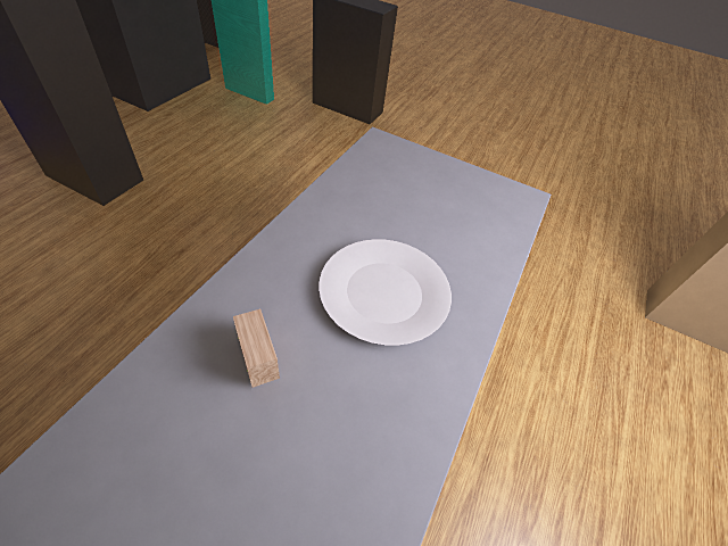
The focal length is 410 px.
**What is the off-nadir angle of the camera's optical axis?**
40 deg

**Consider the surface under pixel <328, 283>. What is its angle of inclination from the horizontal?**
16 deg

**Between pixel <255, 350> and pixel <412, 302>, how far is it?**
31.7 centimeters

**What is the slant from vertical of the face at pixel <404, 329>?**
73 deg

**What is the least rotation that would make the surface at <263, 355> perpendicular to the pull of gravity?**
1 deg

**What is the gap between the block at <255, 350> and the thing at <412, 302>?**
11.2 centimeters

